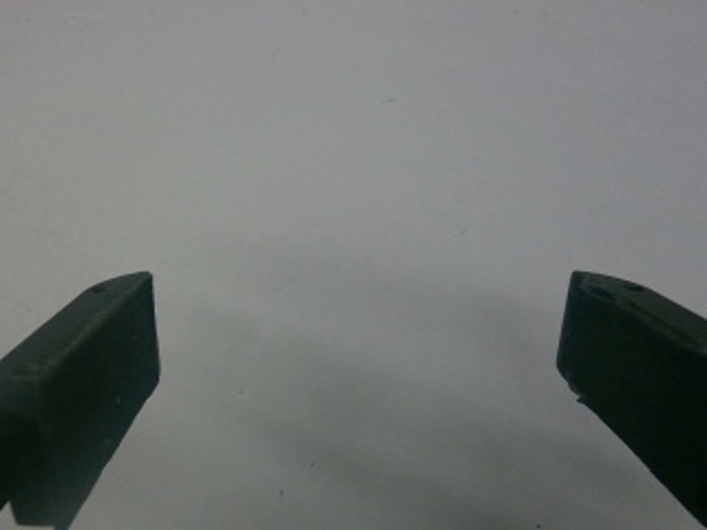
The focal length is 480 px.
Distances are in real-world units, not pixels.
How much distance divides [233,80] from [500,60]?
117 mm

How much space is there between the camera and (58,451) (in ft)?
0.20

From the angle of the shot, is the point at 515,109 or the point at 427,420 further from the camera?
the point at 515,109

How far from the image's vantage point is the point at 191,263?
0.16 meters

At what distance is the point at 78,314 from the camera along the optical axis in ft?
0.24

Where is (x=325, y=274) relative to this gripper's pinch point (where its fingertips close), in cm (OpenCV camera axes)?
(-0.8, -0.3, 4.1)

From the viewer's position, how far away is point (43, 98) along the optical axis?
214mm

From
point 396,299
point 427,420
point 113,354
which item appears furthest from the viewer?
point 396,299

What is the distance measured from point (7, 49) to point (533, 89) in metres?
0.26

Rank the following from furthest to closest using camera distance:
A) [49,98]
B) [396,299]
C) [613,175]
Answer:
[49,98] > [613,175] > [396,299]

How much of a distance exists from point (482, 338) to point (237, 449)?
74 millimetres

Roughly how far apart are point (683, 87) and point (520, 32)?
2.72 inches

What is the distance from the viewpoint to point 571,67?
207 mm

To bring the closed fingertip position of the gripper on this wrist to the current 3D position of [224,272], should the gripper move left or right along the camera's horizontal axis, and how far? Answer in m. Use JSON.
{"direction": "left", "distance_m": 0.042}

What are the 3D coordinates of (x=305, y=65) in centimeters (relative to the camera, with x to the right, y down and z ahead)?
(-2.2, -9.1, 21.7)

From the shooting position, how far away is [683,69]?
202 millimetres

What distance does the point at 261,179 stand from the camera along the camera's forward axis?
0.18 meters

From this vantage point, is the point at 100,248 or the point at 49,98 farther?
the point at 49,98

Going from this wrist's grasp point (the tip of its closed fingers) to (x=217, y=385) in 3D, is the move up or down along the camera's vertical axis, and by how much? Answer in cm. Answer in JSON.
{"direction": "down", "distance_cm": 2.8}

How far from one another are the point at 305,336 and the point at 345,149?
0.08m

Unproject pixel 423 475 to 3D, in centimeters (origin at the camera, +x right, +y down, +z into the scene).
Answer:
(1.7, 5.2, 12.0)

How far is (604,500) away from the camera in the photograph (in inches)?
4.57

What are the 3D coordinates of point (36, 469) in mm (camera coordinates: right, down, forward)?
(-41, 27, 59)

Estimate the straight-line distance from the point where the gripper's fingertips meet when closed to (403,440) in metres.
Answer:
0.04

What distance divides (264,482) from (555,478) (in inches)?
2.79

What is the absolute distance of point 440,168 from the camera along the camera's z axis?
6.97 inches

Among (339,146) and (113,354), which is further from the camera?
(339,146)
